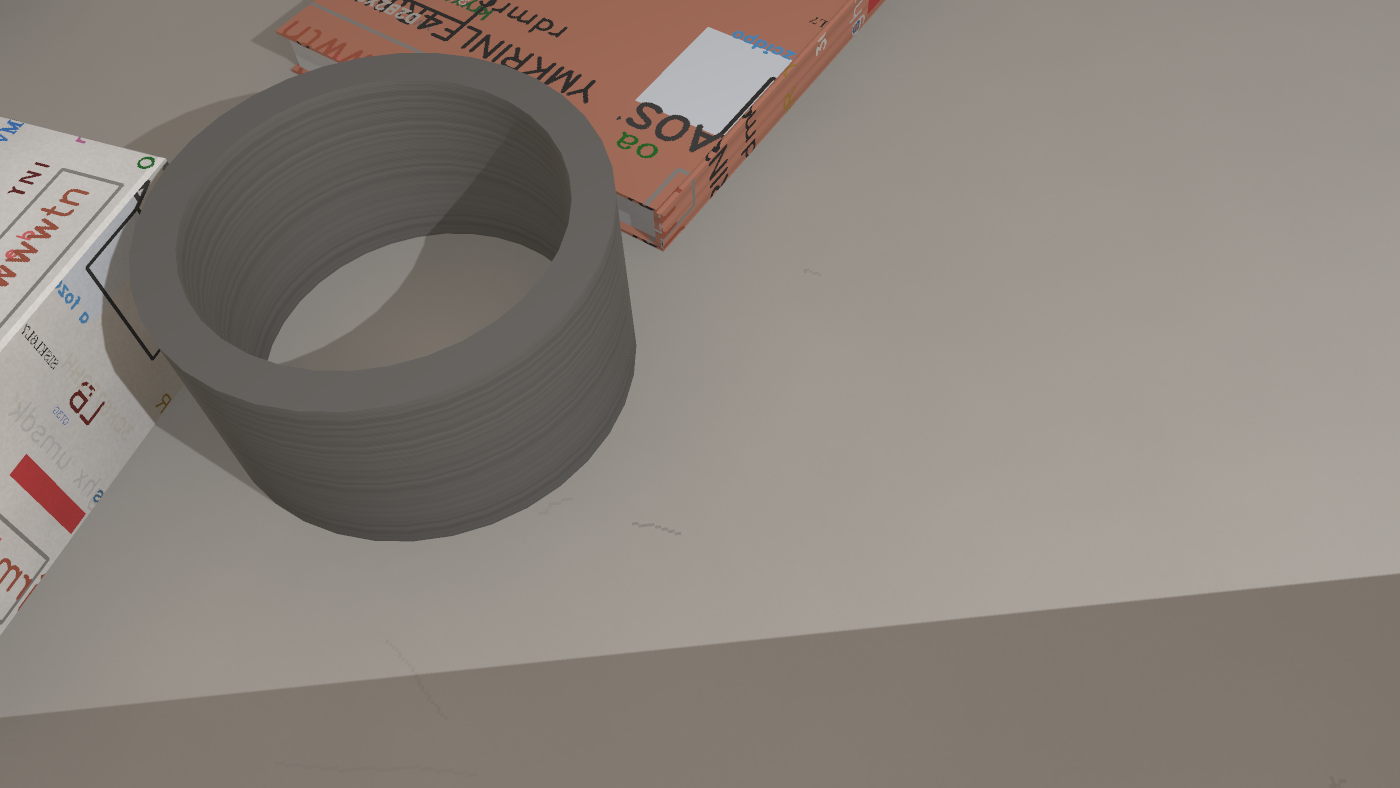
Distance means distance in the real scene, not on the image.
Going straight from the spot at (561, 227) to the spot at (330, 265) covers 6.0 cm.
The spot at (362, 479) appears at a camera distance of 21.6 cm.
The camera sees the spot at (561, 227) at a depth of 26.0 cm.
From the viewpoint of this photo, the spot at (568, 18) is 30.8 cm away.
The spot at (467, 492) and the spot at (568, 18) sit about 14.5 cm from each other.
